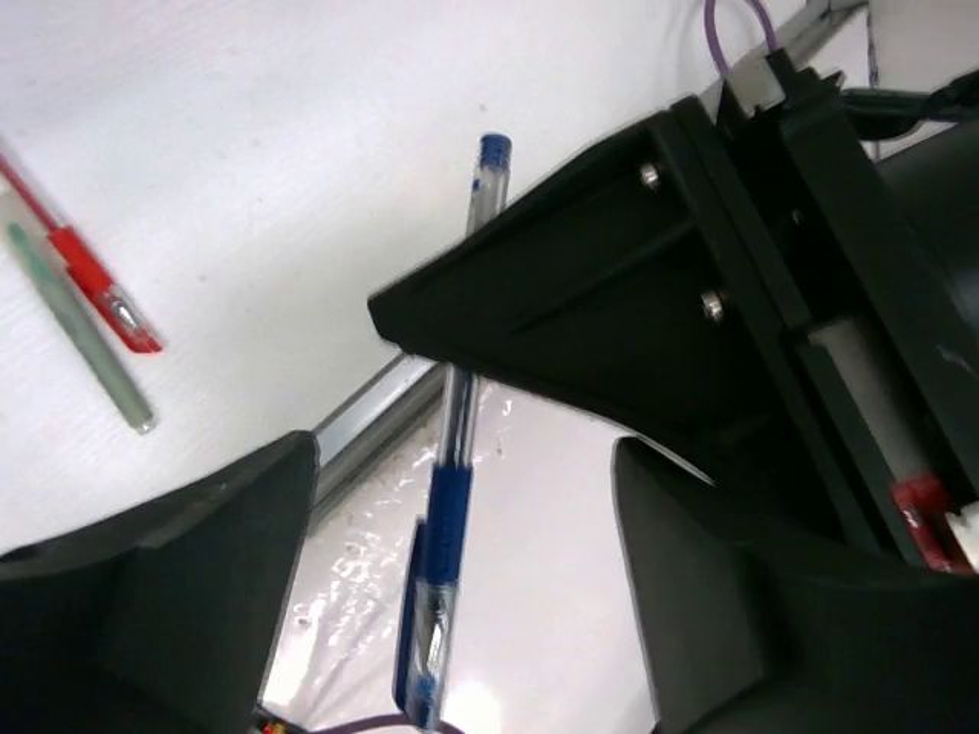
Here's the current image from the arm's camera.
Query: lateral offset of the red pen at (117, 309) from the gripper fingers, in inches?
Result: Left: 6.4 in
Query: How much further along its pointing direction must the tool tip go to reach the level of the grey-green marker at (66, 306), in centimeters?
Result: 10.6 cm
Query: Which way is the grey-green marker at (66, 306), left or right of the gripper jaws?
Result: Left
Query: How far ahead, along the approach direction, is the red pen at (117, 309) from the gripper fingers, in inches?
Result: 4.5 in
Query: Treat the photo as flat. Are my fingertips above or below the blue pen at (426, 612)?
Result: Above
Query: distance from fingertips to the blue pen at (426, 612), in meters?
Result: 0.040 m
